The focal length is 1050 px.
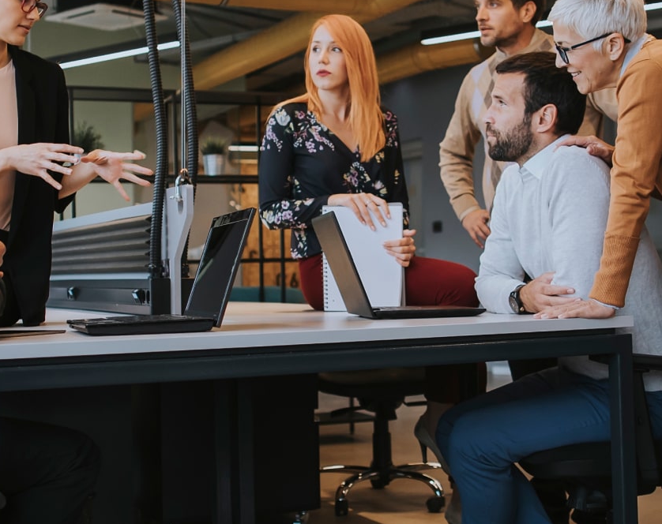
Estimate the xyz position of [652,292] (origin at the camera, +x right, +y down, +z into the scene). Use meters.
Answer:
(0.71, 0.07, 2.41)

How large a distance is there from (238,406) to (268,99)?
4.92 m

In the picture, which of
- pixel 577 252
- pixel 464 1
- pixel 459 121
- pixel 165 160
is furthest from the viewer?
pixel 464 1

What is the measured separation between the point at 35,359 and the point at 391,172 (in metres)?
1.62

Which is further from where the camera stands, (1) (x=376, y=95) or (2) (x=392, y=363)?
(1) (x=376, y=95)

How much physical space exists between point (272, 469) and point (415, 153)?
1002 centimetres

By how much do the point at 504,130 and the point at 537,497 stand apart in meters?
0.90

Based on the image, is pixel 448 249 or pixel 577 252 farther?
pixel 448 249

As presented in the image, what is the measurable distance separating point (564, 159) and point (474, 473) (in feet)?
2.42

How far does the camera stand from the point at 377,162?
304cm

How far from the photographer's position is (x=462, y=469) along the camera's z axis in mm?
2423

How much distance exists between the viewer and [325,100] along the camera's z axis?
3.00m

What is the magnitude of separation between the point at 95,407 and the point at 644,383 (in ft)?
4.64

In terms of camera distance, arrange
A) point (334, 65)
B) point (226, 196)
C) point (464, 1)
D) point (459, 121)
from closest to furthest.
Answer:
point (334, 65), point (459, 121), point (226, 196), point (464, 1)

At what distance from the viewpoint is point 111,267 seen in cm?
322

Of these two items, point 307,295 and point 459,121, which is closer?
point 307,295

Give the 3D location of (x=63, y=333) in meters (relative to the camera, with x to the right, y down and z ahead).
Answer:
(-0.53, 0.14, 2.05)

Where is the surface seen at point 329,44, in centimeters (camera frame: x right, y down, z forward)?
(-1, -60, 293)

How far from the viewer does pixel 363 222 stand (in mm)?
2480

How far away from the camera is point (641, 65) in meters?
2.22

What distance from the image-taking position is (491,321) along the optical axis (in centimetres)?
219

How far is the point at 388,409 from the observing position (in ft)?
13.7

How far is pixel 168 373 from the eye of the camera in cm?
180
